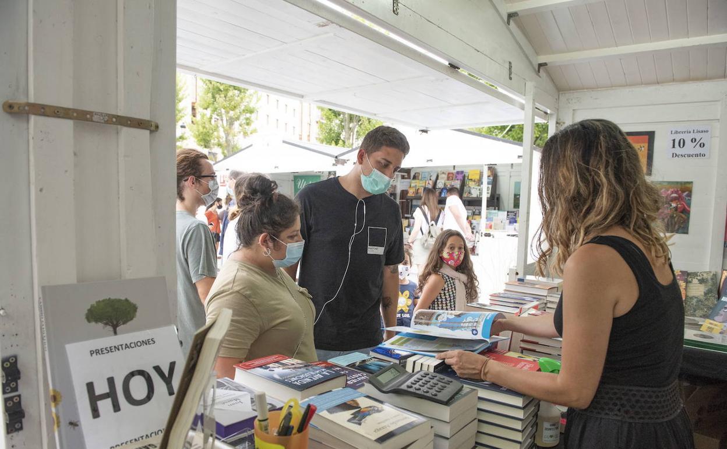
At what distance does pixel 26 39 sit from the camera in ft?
2.98

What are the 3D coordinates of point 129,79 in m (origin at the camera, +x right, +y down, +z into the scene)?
(-0.53, -0.33, 1.07)

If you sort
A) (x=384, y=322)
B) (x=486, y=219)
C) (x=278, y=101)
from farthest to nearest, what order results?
(x=278, y=101)
(x=486, y=219)
(x=384, y=322)

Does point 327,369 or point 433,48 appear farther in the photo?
point 433,48

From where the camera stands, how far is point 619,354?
1.18 metres

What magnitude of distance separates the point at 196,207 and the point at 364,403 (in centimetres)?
202

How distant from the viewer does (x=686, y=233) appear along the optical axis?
3.57 m

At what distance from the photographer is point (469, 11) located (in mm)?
2811

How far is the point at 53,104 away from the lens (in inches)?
37.0

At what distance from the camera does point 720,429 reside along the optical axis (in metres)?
2.20

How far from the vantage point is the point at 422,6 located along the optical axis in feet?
7.77

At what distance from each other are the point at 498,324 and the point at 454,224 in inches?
195

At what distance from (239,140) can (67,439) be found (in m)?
18.0

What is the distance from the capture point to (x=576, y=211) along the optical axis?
1.28 meters

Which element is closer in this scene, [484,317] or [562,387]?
[562,387]

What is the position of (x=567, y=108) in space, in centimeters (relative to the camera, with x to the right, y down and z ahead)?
(175, -99, 401)

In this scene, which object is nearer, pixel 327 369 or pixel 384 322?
pixel 327 369

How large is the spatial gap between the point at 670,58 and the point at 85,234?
3826 millimetres

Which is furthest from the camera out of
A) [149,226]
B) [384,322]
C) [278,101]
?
[278,101]

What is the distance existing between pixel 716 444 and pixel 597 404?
1449 millimetres

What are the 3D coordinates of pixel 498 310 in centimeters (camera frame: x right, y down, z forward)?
(74, 47, 256)

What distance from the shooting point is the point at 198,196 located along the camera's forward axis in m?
2.73

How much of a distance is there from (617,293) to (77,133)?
50.3 inches
